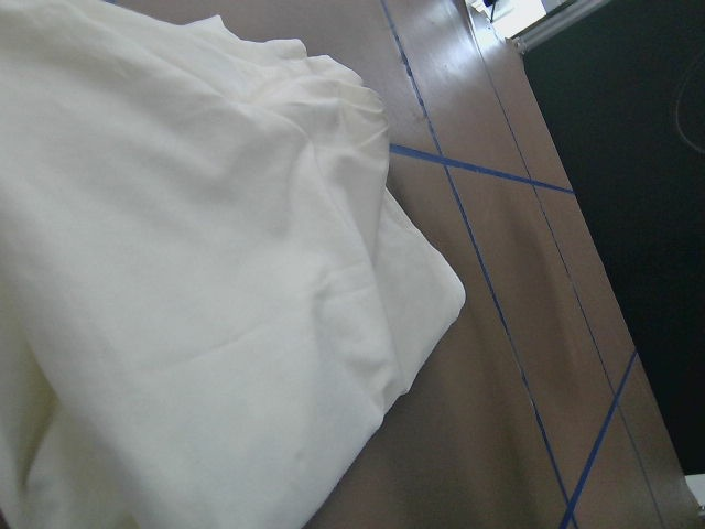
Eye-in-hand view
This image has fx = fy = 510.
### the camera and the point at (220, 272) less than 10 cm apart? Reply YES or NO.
NO

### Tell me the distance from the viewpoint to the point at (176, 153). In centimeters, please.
Around 22.4 cm.

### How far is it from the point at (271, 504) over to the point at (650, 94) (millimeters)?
It comes to 1289 mm.

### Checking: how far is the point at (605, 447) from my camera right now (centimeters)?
70.0 cm from the camera.

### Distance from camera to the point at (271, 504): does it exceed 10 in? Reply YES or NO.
NO

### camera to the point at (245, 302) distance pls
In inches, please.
The camera is 9.1 in from the point at (245, 302).

